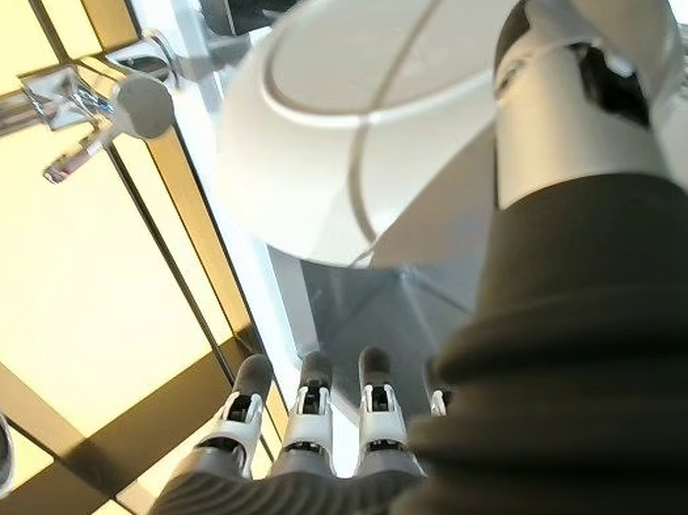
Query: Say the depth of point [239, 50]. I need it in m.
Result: 0.312 m
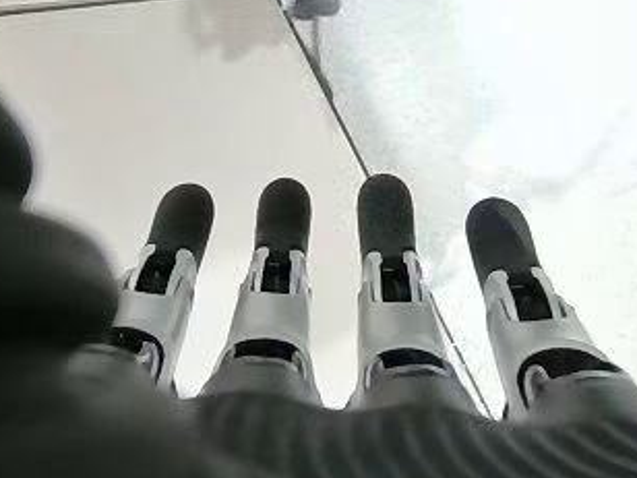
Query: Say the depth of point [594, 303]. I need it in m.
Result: 0.594 m
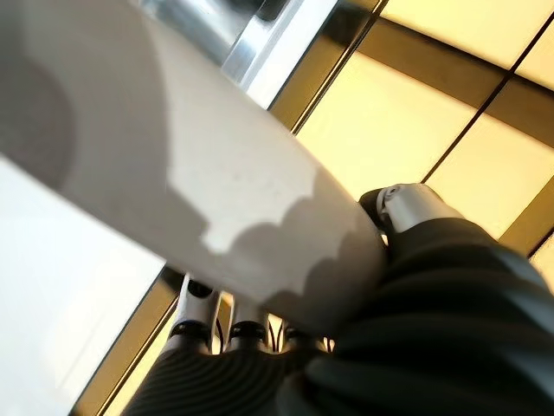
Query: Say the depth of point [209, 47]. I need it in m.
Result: 0.402 m
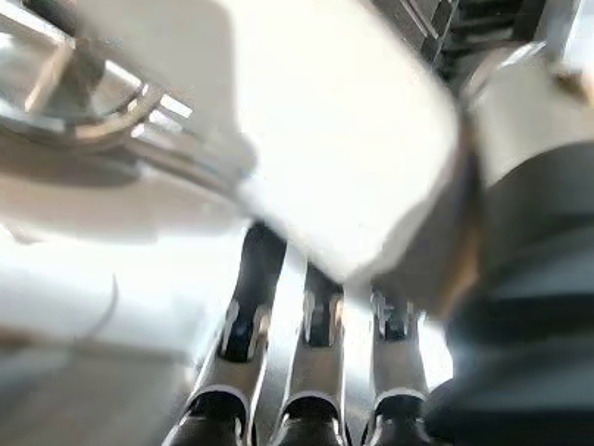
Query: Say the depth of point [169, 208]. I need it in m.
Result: 0.375 m
